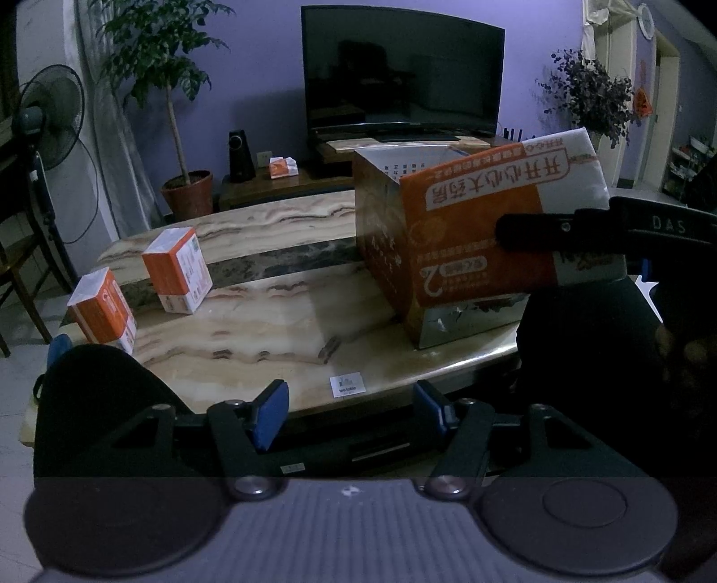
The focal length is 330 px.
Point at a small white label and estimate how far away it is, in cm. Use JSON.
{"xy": [345, 386], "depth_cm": 43.3}
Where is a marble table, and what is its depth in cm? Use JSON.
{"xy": [269, 323], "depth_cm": 53.2}
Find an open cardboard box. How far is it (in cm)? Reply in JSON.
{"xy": [386, 251], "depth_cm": 51.6}
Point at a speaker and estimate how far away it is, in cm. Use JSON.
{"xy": [238, 153], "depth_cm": 142.8}
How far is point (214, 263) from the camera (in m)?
0.684
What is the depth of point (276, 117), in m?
1.523
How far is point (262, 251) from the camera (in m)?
0.711
